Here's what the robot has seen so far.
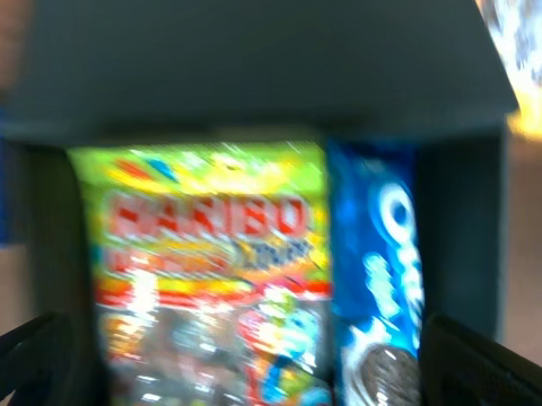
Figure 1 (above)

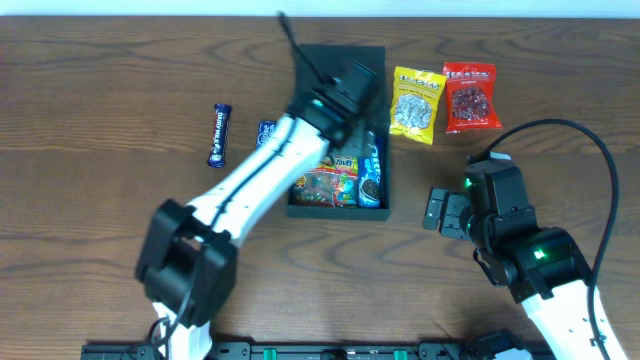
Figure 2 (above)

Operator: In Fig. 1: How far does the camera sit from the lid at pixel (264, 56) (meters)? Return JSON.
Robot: {"estimate_m": 0.143}
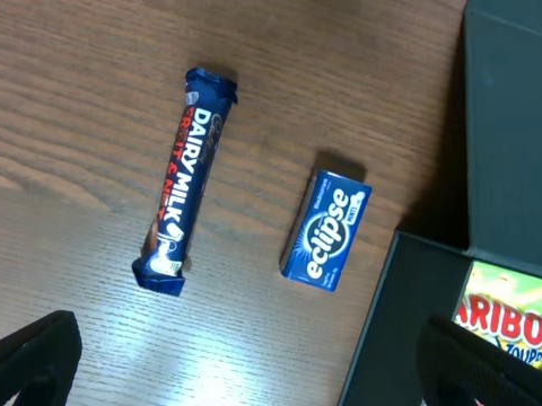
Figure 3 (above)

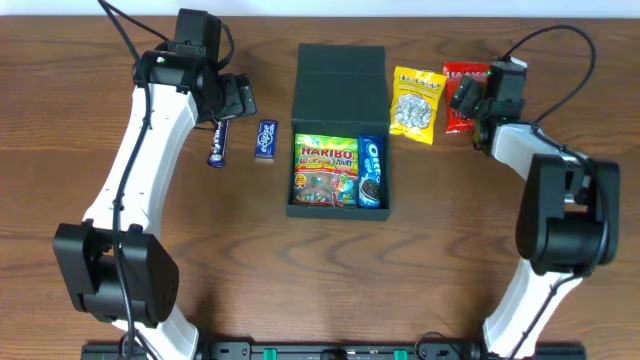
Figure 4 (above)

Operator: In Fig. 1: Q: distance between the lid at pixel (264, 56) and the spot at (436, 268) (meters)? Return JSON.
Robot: {"estimate_m": 0.135}
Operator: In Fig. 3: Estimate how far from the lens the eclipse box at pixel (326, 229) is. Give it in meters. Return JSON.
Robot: {"estimate_m": 0.247}
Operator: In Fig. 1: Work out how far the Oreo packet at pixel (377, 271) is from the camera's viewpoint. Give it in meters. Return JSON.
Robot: {"estimate_m": 0.186}
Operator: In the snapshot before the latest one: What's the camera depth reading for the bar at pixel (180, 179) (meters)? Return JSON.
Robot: {"estimate_m": 0.226}
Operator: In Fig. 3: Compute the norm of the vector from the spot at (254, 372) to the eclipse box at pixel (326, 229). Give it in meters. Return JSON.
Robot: {"estimate_m": 0.124}
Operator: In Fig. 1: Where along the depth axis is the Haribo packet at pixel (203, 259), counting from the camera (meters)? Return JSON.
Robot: {"estimate_m": 0.193}
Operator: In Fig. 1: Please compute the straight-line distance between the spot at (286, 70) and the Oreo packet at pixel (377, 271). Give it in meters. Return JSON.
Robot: {"estimate_m": 0.107}
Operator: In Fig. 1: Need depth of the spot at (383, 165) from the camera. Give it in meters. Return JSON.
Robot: {"estimate_m": 0.189}
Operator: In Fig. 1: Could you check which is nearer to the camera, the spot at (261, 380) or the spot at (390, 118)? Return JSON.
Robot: {"estimate": "spot at (390, 118)"}
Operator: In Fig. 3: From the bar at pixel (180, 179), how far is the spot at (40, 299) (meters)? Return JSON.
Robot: {"estimate_m": 0.136}
